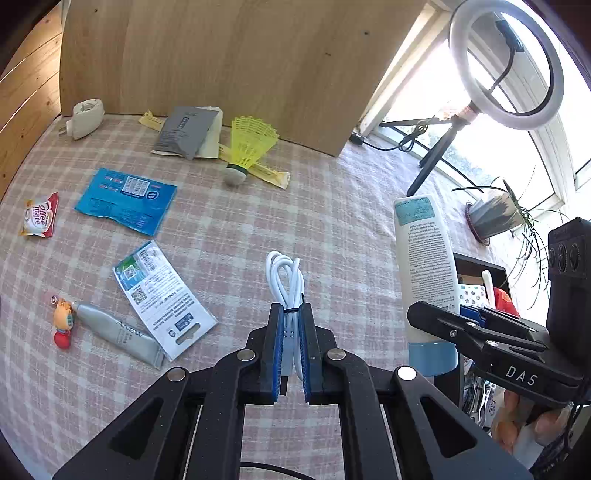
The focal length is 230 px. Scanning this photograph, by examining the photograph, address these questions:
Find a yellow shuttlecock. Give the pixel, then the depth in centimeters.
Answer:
(251,148), 23.8 centimeters

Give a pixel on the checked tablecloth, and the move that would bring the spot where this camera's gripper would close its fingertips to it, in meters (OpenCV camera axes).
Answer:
(332, 222), offset (0.053, -0.071, 0.156)

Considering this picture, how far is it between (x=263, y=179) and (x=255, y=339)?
225 mm

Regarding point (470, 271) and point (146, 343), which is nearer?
point (146, 343)

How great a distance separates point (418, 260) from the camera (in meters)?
0.145

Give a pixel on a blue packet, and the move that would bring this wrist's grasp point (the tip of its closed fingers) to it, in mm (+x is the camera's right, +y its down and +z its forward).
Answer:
(126, 201), offset (-185, -89, 70)

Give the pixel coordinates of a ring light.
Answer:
(506, 63)

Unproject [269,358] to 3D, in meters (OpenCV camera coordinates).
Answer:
(-0.009, 0.040, 0.077)

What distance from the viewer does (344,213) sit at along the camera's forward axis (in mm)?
301

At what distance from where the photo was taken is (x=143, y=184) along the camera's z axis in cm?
21.5

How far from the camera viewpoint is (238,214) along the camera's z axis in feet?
0.810

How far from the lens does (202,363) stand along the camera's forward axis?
0.176m

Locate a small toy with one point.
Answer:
(63, 323)

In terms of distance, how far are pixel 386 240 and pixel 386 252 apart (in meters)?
0.019

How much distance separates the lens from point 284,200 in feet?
0.903

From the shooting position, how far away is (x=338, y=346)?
0.736ft

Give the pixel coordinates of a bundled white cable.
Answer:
(284, 273)

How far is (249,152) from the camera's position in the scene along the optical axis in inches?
9.45

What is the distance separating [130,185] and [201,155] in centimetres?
9.6

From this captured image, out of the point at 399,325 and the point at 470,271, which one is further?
the point at 470,271

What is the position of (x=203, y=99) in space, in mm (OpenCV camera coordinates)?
(-128, -217, 256)

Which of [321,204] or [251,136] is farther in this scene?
[321,204]

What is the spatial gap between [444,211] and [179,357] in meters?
0.535
